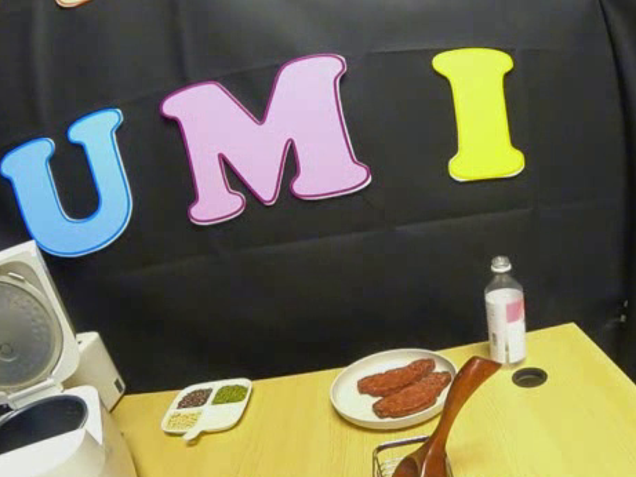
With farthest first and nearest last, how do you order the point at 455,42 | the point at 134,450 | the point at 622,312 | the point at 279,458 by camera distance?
the point at 622,312, the point at 455,42, the point at 134,450, the point at 279,458

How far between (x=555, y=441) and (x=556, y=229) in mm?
545

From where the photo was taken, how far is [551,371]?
576mm

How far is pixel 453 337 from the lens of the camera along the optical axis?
87.8cm

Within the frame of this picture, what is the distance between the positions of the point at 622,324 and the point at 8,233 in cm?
146.9

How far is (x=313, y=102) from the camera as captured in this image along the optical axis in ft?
2.587

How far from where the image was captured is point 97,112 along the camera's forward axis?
2.596ft

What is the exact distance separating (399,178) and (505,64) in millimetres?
349

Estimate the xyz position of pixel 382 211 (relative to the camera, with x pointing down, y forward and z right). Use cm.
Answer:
(-5.9, 82.9, 12.1)

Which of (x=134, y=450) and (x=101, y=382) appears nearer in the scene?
(x=134, y=450)

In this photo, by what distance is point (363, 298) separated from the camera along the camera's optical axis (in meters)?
0.866

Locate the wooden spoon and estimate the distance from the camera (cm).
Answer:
[446, 428], 38.1 cm

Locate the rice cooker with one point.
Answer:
(37, 439)

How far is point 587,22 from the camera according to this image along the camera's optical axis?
0.725 m

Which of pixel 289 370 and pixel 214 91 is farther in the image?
pixel 289 370

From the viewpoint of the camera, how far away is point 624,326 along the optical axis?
853mm

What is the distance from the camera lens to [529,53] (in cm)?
75.0

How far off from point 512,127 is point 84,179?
0.865 m

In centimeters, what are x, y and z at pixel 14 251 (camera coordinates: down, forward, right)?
(0.2, 51.5, -43.1)
